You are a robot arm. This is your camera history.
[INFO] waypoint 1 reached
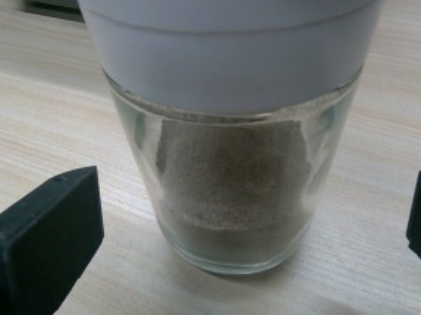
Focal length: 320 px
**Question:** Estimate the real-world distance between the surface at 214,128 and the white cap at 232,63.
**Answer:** 1.6 cm

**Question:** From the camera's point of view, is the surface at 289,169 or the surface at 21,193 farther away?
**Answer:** The surface at 21,193

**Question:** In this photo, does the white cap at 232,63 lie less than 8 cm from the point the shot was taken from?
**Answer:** Yes

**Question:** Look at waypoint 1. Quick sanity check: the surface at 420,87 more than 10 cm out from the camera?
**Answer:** Yes

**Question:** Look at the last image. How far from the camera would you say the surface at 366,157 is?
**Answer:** 15.9 cm

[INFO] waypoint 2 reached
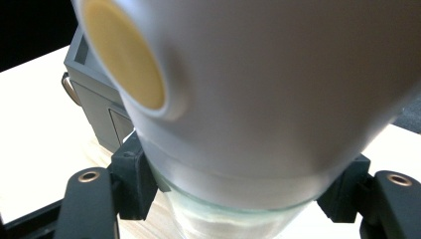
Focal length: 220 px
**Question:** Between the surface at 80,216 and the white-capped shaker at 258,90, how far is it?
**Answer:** 5.2 cm

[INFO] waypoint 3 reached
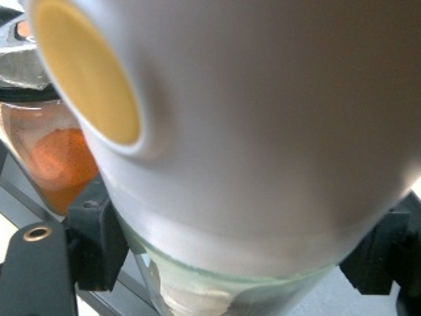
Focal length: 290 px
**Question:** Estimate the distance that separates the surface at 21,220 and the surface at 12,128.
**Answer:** 6.0 cm

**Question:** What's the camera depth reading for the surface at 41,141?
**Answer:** 14.7 cm

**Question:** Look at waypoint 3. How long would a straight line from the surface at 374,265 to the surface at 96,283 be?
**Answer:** 7.4 cm

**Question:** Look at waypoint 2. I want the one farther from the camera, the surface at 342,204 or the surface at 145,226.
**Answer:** The surface at 145,226

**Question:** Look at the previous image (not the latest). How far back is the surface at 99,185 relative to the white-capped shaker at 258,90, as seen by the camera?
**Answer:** 2.5 cm

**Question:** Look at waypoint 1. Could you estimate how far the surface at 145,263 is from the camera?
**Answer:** 13.1 cm

